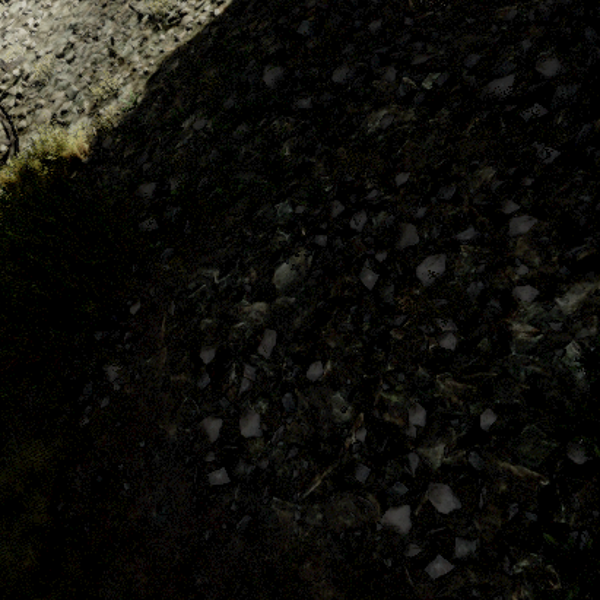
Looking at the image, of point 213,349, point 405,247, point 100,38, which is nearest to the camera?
point 405,247

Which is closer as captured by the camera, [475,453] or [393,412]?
[475,453]

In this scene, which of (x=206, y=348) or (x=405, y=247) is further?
(x=206, y=348)

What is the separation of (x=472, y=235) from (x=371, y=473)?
1.54 metres

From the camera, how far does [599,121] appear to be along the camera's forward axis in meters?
2.84

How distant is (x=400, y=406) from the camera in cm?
254

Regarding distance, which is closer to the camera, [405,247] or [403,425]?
[403,425]

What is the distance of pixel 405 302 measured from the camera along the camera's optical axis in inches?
112

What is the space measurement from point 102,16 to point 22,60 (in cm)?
132

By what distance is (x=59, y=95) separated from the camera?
6279 millimetres

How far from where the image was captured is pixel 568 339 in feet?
7.53

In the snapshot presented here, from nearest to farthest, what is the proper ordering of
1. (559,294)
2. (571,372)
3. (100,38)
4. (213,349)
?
(571,372) → (559,294) → (213,349) → (100,38)

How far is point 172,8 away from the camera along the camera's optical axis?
6163 mm

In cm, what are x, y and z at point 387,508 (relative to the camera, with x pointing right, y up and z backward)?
(46, -110, -230)

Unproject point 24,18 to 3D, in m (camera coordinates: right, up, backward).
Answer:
(-4.30, 4.34, -8.29)

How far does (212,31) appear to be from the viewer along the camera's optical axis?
5.51m

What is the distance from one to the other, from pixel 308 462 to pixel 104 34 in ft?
21.2

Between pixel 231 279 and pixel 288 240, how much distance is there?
1.72 ft

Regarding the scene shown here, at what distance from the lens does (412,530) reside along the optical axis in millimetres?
2190

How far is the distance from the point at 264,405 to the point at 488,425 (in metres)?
1.37

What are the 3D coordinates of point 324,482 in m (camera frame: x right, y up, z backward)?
(0.15, -1.04, -2.53)

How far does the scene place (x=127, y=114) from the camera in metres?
5.48

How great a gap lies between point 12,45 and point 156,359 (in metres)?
6.93
